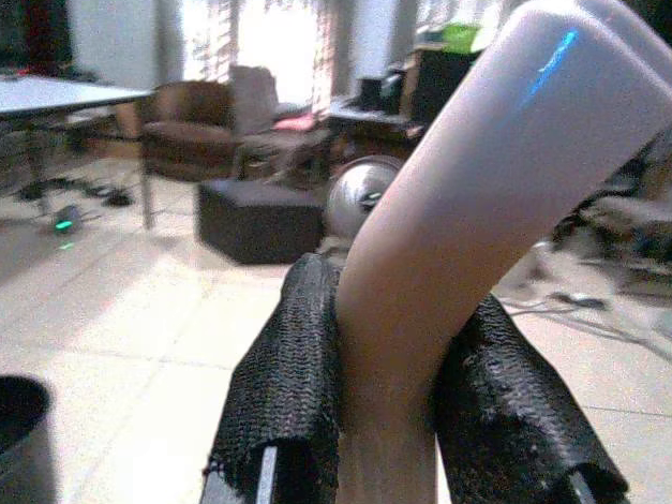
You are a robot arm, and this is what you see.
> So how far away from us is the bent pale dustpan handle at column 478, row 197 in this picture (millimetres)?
About 60 mm.
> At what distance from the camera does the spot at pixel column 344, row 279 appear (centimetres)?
About 7.6 cm.
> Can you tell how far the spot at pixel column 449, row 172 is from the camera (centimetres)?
About 6.1 cm.
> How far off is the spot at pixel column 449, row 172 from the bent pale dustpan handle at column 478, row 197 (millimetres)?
About 5 mm.
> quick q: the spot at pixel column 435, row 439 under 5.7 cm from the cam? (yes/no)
No.
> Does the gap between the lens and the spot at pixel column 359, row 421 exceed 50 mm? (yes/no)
Yes.
